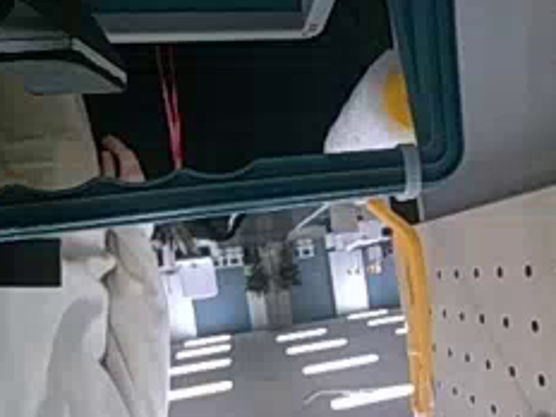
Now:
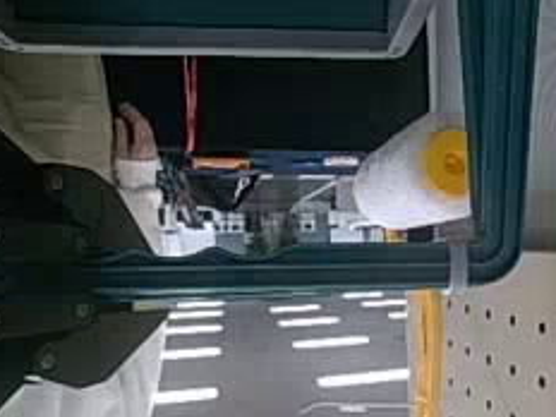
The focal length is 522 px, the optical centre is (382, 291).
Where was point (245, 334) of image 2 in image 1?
[254, 365]
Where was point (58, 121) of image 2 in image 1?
[44, 158]
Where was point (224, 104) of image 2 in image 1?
[207, 132]
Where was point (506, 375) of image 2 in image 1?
[501, 329]
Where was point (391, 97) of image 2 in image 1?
hidden
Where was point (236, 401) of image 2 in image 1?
out of view
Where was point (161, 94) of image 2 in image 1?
[145, 129]
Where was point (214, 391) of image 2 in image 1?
out of view
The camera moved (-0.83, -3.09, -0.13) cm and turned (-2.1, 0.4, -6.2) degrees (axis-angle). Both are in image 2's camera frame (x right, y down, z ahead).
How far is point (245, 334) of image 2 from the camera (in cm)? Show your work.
In image 1: (254, 365)
Lens distortion: small
Corrected for the turn = (254, 365) rotated by (2.1, -0.4, 6.2) degrees = (244, 331)
Parallax in y = 331 - 334 = -3 px, too small to triangulate
Depth by eye ≈ 412.5 cm
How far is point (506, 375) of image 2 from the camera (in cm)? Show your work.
In image 1: (501, 329)
Lens distortion: small
Corrected for the turn = (501, 329) rotated by (2.1, -0.4, 6.2) degrees = (493, 322)
Parallax in y = 322 - 375 = -53 px
Pixels from centre = 322 - 291 = 31 px
Depth = (focal length · move down - pixels from centre · move ahead) / parallax = (522 · (-3.09) - 31 · (-0.13)) / (-53) = (-1612.98 - (-4.03)) / (-53) = -1608.95 / (-53) = 30.4 cm
